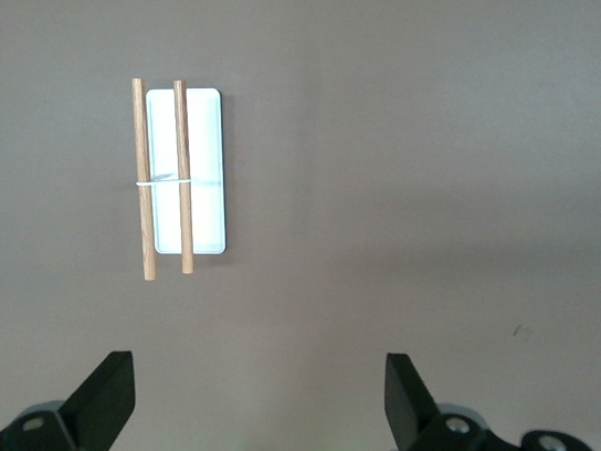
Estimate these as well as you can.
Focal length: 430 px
point (288,45) z distance from camera: 60 centimetres.
point (60,423) ↔ point (14,197) distance: 66 centimetres.
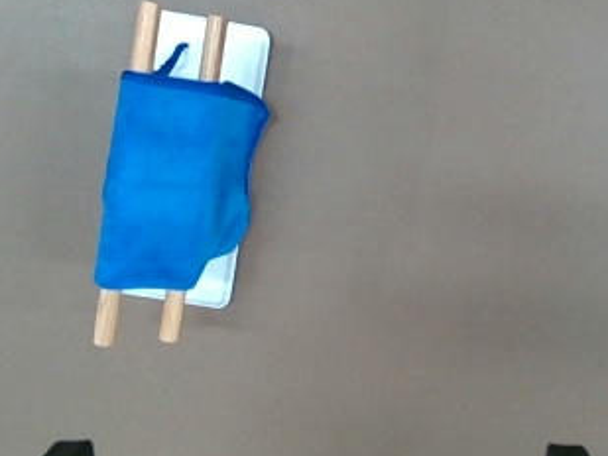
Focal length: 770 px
point (384,52) z distance from camera: 64 centimetres.
point (329,327) ↔ point (441,455) distance: 16 centimetres.
